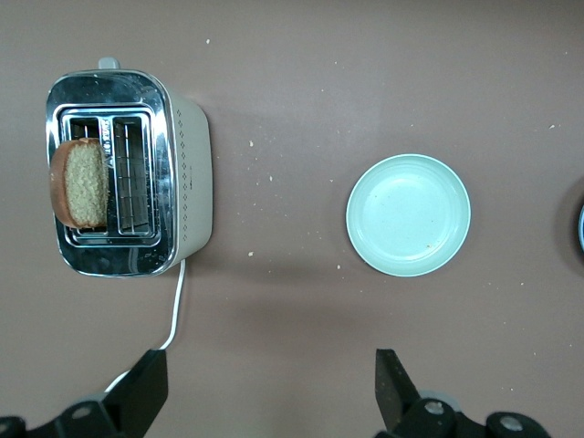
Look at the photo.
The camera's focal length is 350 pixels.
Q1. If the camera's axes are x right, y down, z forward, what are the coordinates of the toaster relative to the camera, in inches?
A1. (-6.5, -4.1, 16.0)

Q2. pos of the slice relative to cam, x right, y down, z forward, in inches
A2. (-9.5, -2.6, 15.4)

